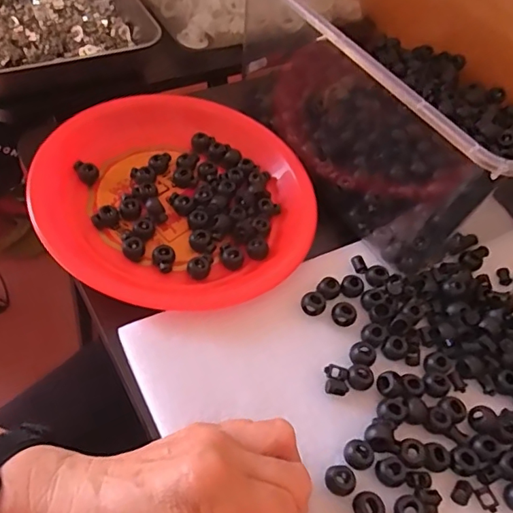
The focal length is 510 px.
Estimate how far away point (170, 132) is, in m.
0.42
